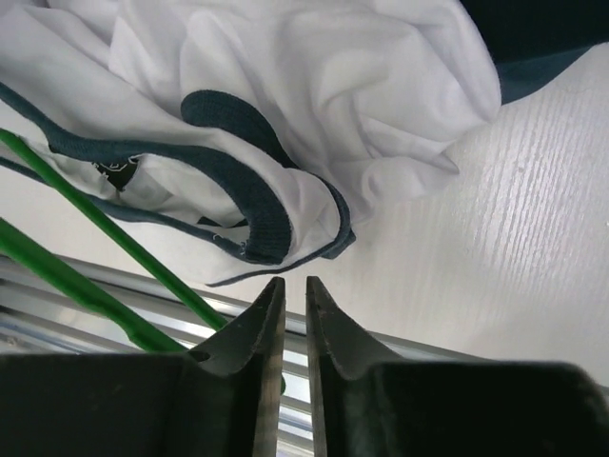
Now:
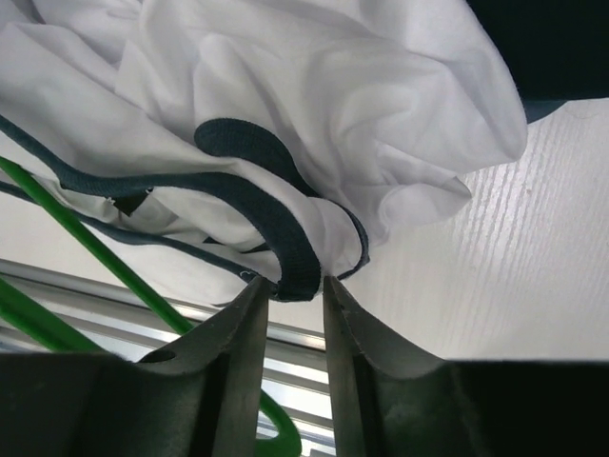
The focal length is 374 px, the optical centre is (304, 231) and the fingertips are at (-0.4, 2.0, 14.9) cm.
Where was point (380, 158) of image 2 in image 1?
[363, 132]
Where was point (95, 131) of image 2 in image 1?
[89, 103]
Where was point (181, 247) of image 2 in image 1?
[175, 224]
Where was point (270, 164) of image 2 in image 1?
[250, 136]
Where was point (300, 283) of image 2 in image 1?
[269, 243]
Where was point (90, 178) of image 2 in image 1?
[75, 138]
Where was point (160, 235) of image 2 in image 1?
[154, 212]
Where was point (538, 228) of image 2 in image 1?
[531, 207]
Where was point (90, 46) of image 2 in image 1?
[91, 28]
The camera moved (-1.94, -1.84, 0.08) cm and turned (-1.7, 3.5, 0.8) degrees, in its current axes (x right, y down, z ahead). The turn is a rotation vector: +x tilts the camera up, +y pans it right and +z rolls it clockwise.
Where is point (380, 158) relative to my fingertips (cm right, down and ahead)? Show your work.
In image 1: (363, 132)
Lens distortion: small
Corrected for the turn = (363, 132) rotated by (1.7, -3.5, -0.8) degrees = (339, 120)
Disparity in x = 339 - 380 = -41 px
Pixels from centre = 339 - 304 = 35 px
Depth = (focal length × move right - pixels from centre × move ahead) / disparity = (374 × (-1.94) - 35 × 0.08) / (-41) = (-725.56 - 2.8) / (-41) = -728.36 / (-41) = 17.8 cm
Right of the camera = (x - centre x) × depth / focal length = (380 - 304) × 17.8 / 374 = 3.6 cm
Down from the camera = (y - centre y) × depth / focal length = (158 - 231) × 17.8 / 374 = -3.5 cm
From the fingertips = (right, down, depth) - fingertips = (3.6, -3.5, 17.8) - (-0.4, 2.0, 14.9) = (4.0, -5.5, 2.9) cm
Would closing now pinch that exact spot? no
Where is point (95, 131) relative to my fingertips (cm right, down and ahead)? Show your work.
In image 1: (89, 103)
Lens distortion: small
Corrected for the turn = (89, 103) rotated by (1.7, -3.5, -0.8) degrees = (53, 89)
Disparity in x = 53 - 95 = -42 px
Pixels from centre = 53 - 304 = -251 px
Depth = (focal length × move right - pixels from centre × move ahead) / disparity = (374 × (-1.94) - (-251) × 0.08) / (-42) = (-725.56 - (-20.08)) / (-42) = -705.48 / (-42) = 16.8 cm
Right of the camera = (x - centre x) × depth / focal length = (95 - 304) × 16.8 / 374 = -9.4 cm
Down from the camera = (y - centre y) × depth / focal length = (131 - 231) × 16.8 / 374 = -4.5 cm
From the fingertips = (right, down, depth) - fingertips = (-9.4, -4.5, 16.8) - (-0.4, 2.0, 14.9) = (-9.0, -6.5, 1.9) cm
Would closing now pinch that exact spot? no
